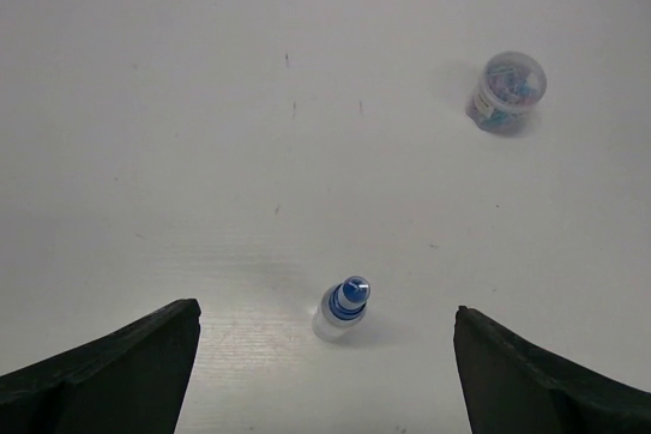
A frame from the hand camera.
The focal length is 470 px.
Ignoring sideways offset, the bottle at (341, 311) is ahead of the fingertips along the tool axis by 3 inches.
